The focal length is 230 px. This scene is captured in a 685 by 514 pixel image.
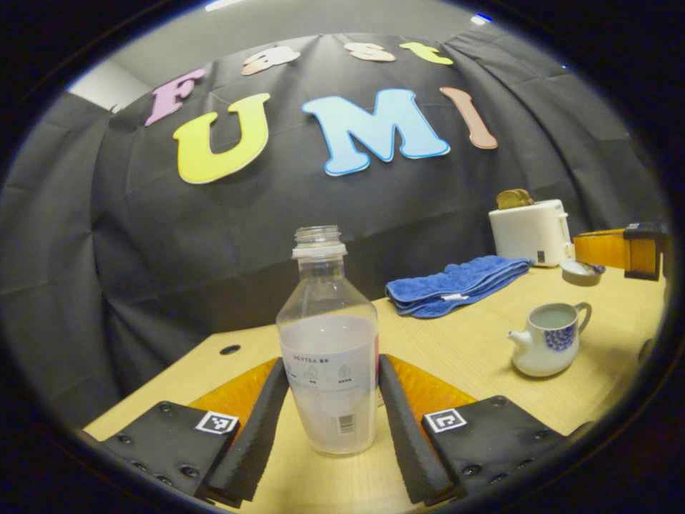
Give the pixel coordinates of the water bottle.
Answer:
(330, 356)

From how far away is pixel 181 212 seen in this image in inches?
20.49

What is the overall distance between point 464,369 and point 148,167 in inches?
38.22

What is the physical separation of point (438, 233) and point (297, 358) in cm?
56.7

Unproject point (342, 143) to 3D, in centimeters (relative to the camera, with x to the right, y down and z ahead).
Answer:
(0.6, -34.1, 54.0)

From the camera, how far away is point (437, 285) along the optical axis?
496 mm

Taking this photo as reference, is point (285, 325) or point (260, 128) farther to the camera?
point (260, 128)

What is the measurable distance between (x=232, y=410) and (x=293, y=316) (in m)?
0.064

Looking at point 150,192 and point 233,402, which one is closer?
point 233,402

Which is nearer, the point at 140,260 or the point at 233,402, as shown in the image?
the point at 233,402

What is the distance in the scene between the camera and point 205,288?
547 mm

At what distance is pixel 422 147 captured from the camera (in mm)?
541

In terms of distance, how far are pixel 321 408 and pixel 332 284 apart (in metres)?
0.084

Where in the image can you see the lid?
(579, 271)

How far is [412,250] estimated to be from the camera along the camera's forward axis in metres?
0.582

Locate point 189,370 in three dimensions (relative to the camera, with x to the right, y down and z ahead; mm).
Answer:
(-331, 284, 359)

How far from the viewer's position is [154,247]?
20.17 inches

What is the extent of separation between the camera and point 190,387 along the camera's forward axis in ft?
0.939

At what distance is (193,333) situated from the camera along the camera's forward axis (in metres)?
0.550
